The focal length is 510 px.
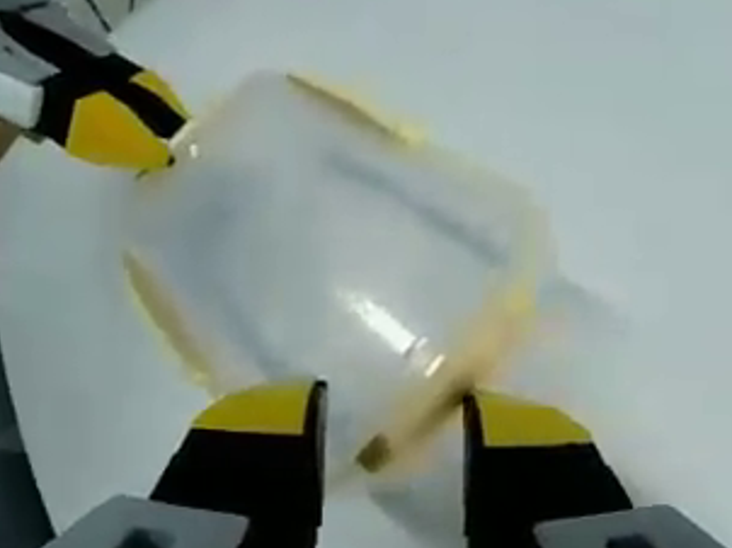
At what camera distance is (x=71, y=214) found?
400 millimetres

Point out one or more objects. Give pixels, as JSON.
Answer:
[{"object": "container", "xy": [338, 255]}]

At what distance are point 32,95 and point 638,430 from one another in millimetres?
270

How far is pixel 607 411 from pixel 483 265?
3.20 inches

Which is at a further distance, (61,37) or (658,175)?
(61,37)

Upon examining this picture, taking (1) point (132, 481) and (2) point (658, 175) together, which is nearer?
(2) point (658, 175)

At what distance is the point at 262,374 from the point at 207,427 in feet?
0.468

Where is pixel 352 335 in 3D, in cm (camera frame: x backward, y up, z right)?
(-22.6, -2.7, -0.6)

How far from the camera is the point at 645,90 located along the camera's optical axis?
21.2 centimetres

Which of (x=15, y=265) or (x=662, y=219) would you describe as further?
(x=15, y=265)

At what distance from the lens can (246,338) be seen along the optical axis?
0.250 meters

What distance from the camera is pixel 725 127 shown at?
0.605 feet

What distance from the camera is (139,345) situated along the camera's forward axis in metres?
0.287

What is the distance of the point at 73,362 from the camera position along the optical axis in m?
0.310

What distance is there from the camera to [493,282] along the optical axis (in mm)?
209

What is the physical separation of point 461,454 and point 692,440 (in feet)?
0.278

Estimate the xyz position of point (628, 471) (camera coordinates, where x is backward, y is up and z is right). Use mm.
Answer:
(-155, -74, 89)

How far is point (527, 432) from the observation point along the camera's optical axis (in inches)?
3.71
